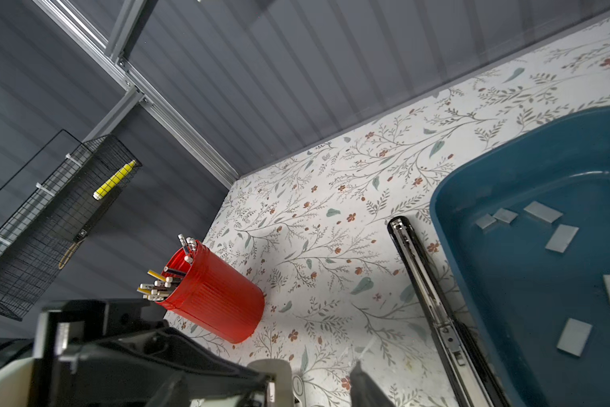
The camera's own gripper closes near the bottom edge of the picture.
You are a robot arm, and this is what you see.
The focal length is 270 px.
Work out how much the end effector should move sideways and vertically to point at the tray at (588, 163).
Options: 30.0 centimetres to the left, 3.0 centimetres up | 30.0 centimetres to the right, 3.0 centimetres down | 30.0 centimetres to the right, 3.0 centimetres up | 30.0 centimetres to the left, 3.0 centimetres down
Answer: 30.0 centimetres to the right, 3.0 centimetres up
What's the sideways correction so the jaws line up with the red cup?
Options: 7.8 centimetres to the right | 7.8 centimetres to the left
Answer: 7.8 centimetres to the left
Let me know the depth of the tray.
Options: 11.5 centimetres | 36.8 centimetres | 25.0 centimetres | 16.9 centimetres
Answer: 25.0 centimetres
